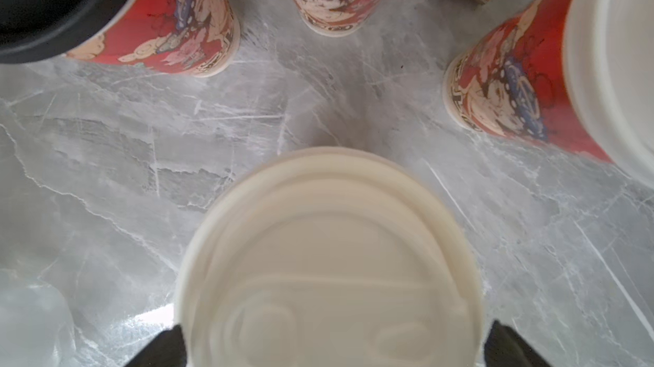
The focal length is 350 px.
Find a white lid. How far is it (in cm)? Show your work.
Pixel: (335, 332)
Edge pixels: (176, 305), (481, 307)
Size in pixels = sqrt((481 - 176)^2 + (307 - 305)^2) = 305 px
Real size ≈ 8.3 cm
Depth = focal length * real size / size in pixels = 350 * 8.3 / 305 = 9.5 cm
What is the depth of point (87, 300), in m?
0.27
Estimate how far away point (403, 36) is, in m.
0.26
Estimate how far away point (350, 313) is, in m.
0.09
